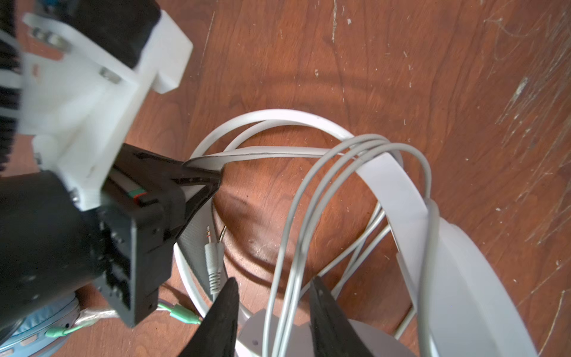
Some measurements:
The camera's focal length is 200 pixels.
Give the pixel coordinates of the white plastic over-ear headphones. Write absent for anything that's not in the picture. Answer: (398,191)
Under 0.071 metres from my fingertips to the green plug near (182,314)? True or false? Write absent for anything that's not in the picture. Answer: false
